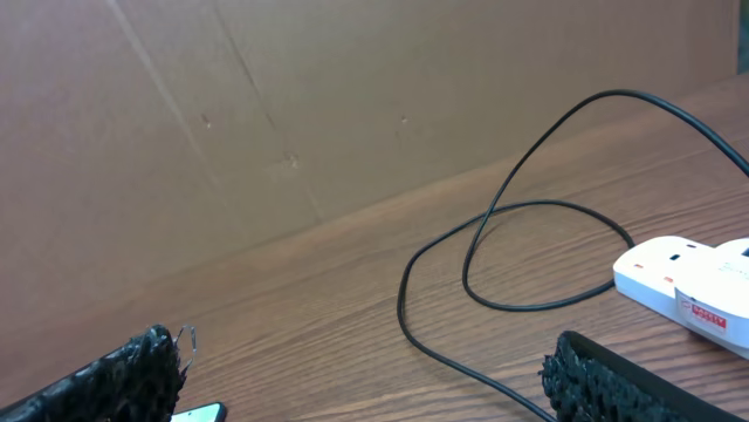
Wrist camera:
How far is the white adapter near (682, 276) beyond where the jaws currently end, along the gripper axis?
Approx. 13.3 centimeters.

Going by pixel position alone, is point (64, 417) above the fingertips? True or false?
False.

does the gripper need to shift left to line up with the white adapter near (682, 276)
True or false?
false

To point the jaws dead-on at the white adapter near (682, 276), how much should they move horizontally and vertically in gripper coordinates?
20.0 centimeters to the right, 6.9 centimeters down.

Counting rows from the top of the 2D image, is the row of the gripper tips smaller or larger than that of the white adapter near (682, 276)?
Larger.

